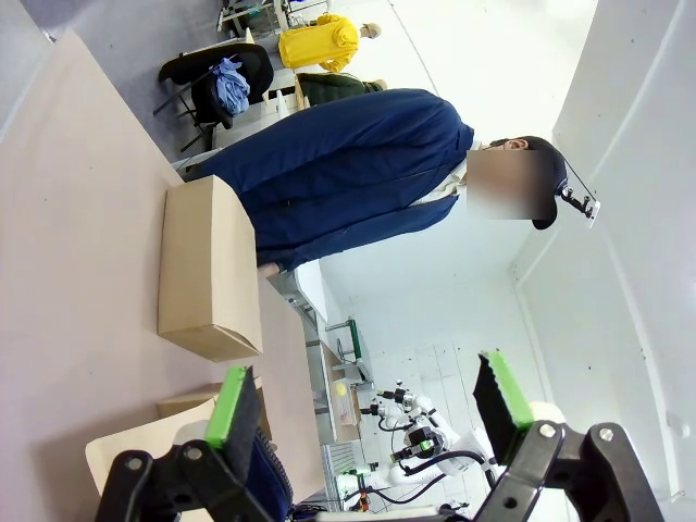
Comparing the surface at [607, 27] with the surface at [255, 346], the nearer to the camera is the surface at [255, 346].
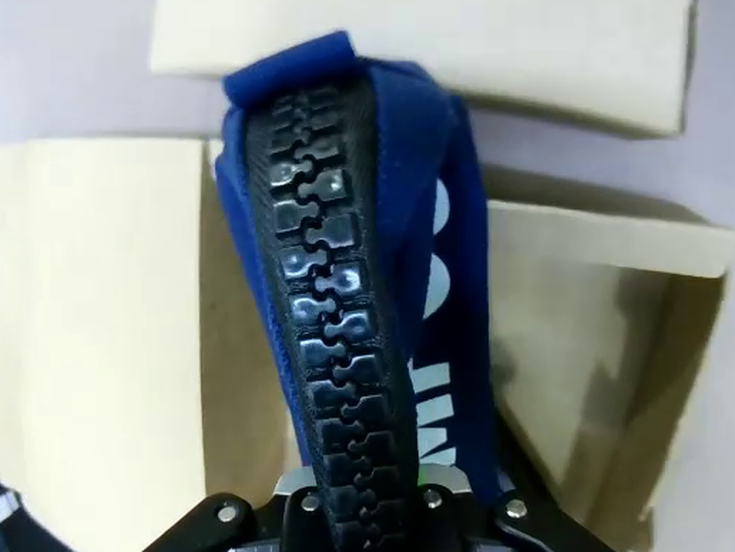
Comparing the surface at [335, 117] with the surface at [608, 173], the nearer to the camera is the surface at [335, 117].
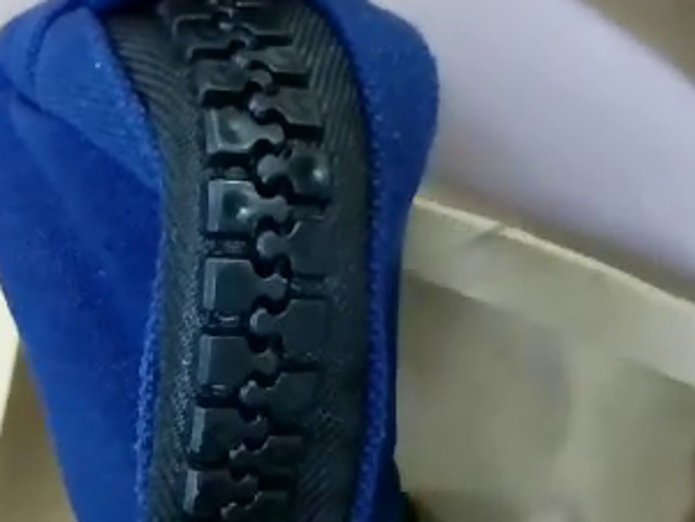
Comparing the surface at [642, 474] with the surface at [663, 346], the nearer to the camera is the surface at [663, 346].
